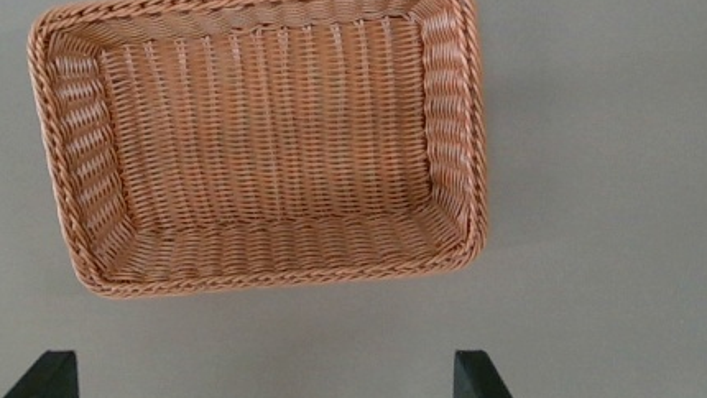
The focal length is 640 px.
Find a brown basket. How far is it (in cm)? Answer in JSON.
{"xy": [278, 134], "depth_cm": 55.2}
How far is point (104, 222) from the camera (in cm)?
54.5
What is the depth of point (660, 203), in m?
0.563
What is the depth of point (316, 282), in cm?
51.5
